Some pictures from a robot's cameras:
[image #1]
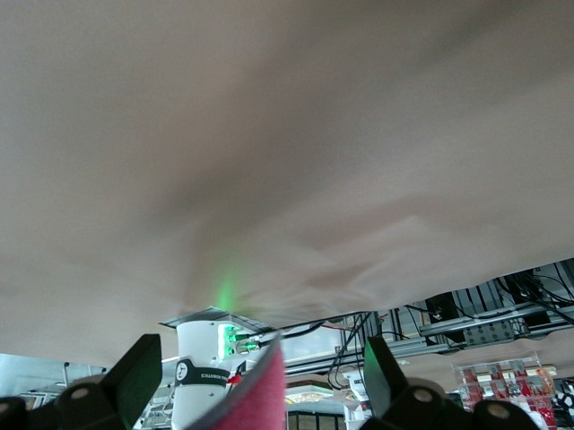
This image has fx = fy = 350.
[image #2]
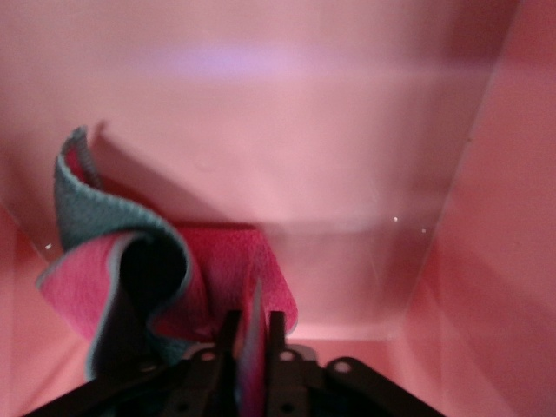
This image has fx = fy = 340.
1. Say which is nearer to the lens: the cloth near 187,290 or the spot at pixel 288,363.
It's the spot at pixel 288,363.
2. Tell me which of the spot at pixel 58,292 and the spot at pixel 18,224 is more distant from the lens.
The more distant is the spot at pixel 18,224.
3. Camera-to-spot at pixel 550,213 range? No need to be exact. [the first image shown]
506 mm, roughly.
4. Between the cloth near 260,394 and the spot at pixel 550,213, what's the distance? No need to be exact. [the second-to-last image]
My estimate is 516 mm.
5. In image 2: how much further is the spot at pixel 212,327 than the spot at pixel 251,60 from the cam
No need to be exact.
Close to 34 mm.
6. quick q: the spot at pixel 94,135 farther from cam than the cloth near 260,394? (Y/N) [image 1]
Y
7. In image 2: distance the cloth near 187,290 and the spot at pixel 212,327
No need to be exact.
roughly 23 mm
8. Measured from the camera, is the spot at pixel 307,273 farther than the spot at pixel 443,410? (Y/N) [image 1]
Y
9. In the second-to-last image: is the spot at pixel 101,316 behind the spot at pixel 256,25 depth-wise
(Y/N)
Y
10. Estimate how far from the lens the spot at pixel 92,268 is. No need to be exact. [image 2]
132 mm or so.
